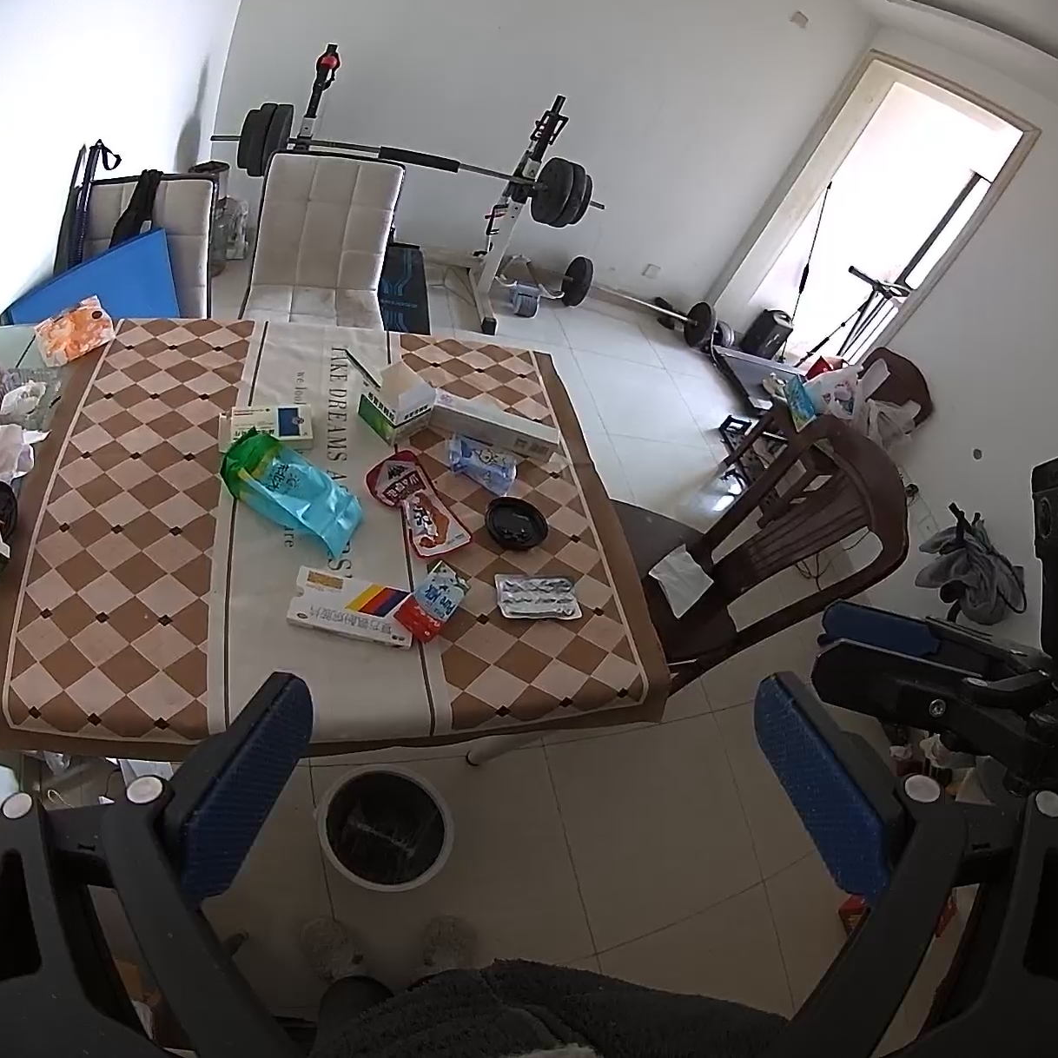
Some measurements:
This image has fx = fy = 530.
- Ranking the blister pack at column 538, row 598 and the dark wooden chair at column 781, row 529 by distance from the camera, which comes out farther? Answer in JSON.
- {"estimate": "dark wooden chair"}
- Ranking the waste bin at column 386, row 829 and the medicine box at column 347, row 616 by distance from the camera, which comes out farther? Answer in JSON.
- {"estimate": "waste bin"}
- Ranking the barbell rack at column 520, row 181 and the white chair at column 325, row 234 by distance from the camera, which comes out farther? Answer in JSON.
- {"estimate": "barbell rack"}
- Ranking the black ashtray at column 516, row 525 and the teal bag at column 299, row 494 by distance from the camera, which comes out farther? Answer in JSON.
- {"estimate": "black ashtray"}
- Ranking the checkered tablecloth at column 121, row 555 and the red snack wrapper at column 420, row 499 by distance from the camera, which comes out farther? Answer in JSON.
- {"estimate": "red snack wrapper"}
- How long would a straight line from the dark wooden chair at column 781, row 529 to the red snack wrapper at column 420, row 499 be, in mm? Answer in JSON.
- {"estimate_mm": 848}
